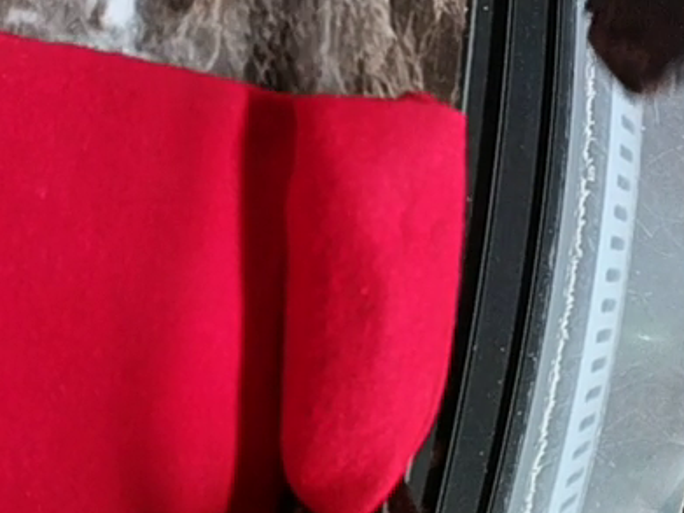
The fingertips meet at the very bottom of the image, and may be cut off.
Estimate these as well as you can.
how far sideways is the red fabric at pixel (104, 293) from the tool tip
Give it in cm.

2.8 centimeters left.

